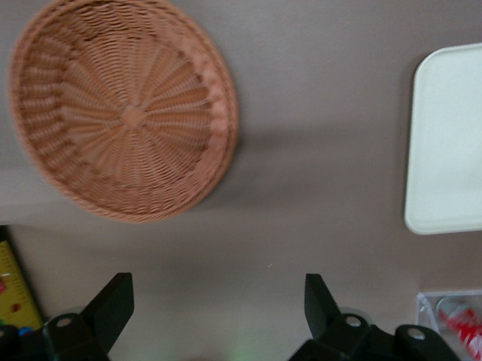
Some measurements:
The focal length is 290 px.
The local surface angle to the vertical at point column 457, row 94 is 90°.
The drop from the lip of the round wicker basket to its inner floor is 4.4 centimeters.
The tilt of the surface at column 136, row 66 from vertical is 89°.
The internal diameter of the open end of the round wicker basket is 27.4 centimeters.
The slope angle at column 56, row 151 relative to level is 59°.
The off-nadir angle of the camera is 20°.
